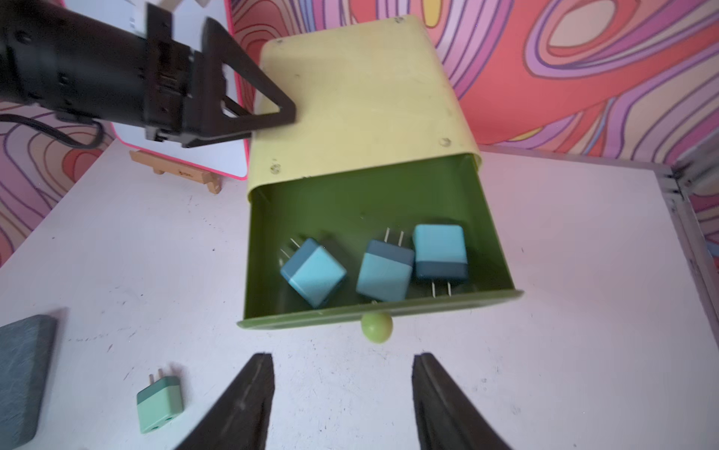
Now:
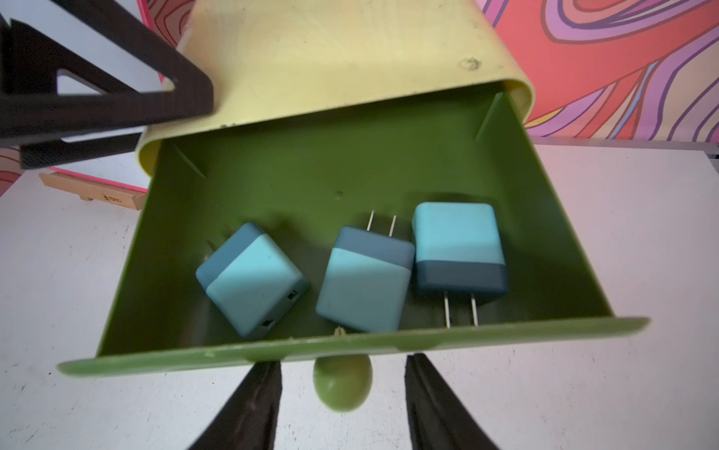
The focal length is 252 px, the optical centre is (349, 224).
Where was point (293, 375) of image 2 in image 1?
hidden
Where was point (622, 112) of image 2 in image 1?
[591, 134]
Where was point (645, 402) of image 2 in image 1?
[563, 344]
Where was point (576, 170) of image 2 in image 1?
[547, 179]
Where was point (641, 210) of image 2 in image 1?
[592, 214]
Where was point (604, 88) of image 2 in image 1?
[575, 114]
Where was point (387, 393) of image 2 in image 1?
hidden
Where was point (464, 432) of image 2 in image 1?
on the gripper
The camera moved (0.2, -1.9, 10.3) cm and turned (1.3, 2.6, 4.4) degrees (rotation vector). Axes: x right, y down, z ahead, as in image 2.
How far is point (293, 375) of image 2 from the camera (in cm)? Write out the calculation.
Match in image 1: hidden, so can't triangulate
Estimated depth ≈ 26.3 cm
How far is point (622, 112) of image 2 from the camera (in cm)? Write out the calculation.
Match in image 1: (591, 134)
Lens distortion: small, but non-square pixels can throw off triangulation
Estimated depth ≈ 35.6 cm
